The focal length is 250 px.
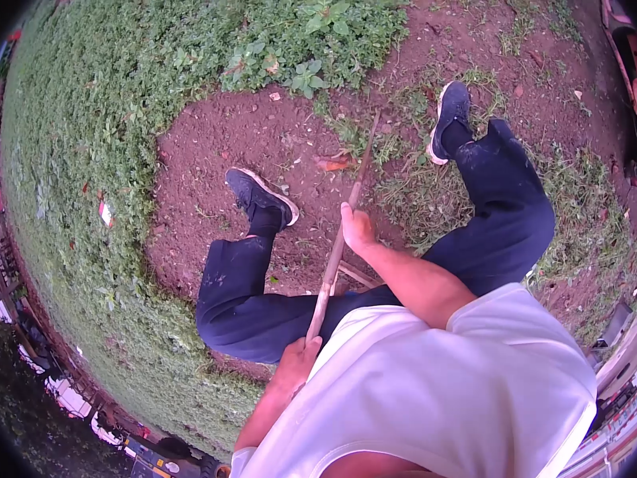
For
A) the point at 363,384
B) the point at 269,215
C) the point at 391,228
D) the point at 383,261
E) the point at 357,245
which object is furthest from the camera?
the point at 391,228

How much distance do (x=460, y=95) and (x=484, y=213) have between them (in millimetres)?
459

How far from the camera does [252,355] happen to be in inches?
18.66

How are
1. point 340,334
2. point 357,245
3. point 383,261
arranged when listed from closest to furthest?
point 340,334, point 383,261, point 357,245

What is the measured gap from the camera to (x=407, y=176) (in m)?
0.697

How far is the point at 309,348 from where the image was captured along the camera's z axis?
1.457 ft

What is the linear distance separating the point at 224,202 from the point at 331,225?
15.28 inches

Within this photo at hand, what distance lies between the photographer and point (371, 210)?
0.775 meters

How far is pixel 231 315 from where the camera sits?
1.565ft

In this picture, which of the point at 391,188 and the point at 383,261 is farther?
the point at 391,188

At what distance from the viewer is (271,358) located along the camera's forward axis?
1.586 ft

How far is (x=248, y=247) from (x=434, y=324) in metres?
0.475

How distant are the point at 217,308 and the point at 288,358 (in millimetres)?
177

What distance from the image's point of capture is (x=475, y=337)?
0.608 feet

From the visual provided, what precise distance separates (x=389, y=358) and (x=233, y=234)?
0.752m

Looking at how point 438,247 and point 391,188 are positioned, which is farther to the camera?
point 391,188

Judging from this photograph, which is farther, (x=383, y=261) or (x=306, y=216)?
(x=306, y=216)

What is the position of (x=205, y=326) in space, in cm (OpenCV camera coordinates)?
(-23.5, 18.1, 44.5)

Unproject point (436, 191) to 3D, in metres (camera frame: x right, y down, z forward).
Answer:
(0.368, -0.147, 0.695)

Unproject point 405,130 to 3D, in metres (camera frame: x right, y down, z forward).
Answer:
(0.250, -0.314, 0.627)

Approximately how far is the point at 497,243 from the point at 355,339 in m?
0.274

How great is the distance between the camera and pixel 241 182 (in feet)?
2.302

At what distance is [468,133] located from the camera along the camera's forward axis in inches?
20.46
